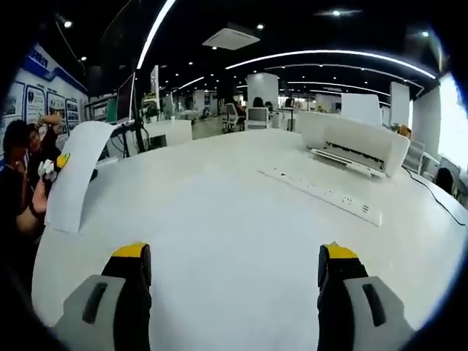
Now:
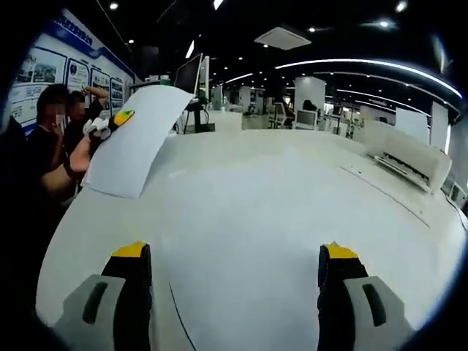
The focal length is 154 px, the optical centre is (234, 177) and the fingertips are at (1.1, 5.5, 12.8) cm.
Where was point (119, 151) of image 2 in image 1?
[63, 192]
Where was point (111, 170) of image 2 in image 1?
[60, 210]
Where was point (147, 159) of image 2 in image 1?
[79, 198]
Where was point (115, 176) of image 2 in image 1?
[63, 214]
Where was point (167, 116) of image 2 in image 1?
[93, 155]
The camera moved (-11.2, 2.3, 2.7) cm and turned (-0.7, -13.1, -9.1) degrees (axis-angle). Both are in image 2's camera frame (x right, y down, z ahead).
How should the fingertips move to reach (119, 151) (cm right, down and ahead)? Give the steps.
Same point in image 1: (63, 192)
Lens distortion: noticeable, but triangulation still works here
With the camera's turn undone = (63, 192) rotated by (0.7, 13.1, 9.1) degrees = (126, 168)
Parallax in y = 168 - 151 = 17 px
Pixels from centre = 168 - 177 = -9 px
Depth = (focal length * move down - pixels from centre * move ahead) / parallax = (154 * 2.3 - (-9) * 2.7) / 17 = (354.2 - (-24.3)) / 17 = 378.5 / 17 = 22.3 cm
Right of the camera ~ -21.1 cm
Down from the camera ~ -4.7 cm
Offset = (right, down, depth) - fingertips = (-21.1, -4.7, 22.3) - (1.1, 5.5, 12.8) = (-22.2, -10.2, 9.5) cm
Between the fingers? no
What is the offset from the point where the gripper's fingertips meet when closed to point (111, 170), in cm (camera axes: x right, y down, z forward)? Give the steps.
Same point in image 1: (60, 210)
Lens distortion: too large to triangulate
Depth by eye ~ 21.0 cm
Right of the camera ~ -21.8 cm
Down from the camera ~ -1.2 cm
Offset = (right, down, depth) - fingertips = (-21.8, -1.2, 21.0) - (1.1, 5.5, 12.8) = (-22.9, -6.7, 8.2) cm
Between the fingers? no
